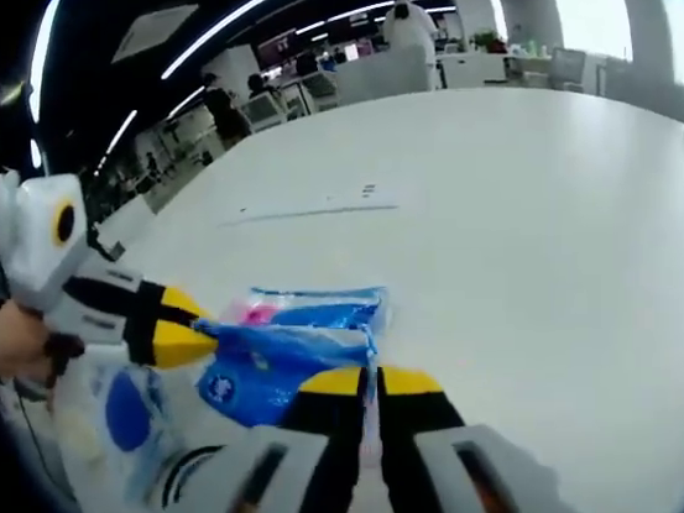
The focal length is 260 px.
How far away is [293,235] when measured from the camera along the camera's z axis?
0.916 feet

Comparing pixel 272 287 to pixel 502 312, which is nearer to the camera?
pixel 502 312

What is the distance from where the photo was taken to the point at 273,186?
1.341 feet

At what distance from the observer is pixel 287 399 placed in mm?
133

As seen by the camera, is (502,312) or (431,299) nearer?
(502,312)

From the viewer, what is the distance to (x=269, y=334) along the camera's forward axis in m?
0.144

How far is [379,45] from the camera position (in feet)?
7.368

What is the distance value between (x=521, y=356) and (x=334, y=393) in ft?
0.357

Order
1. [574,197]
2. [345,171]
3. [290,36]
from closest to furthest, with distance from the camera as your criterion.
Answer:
1. [574,197]
2. [345,171]
3. [290,36]

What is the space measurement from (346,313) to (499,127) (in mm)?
388

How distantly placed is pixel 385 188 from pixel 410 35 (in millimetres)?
2201

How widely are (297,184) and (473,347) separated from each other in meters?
0.328

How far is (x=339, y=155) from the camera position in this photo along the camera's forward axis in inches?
16.35

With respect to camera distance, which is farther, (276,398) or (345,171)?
(345,171)

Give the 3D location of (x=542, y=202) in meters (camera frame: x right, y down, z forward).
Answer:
(0.189, -0.052, 0.188)

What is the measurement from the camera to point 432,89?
0.858 m

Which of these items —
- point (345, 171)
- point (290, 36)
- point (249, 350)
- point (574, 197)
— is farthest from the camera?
point (290, 36)

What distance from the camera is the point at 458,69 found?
6.603 ft

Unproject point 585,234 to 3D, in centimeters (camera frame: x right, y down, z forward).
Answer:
(20.3, -1.8, 14.5)

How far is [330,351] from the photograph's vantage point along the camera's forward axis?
5.15 inches

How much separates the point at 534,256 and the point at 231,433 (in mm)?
255

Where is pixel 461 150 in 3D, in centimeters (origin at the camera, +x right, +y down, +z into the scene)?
(16.0, -14.5, 30.3)

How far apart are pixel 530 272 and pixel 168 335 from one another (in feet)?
0.812
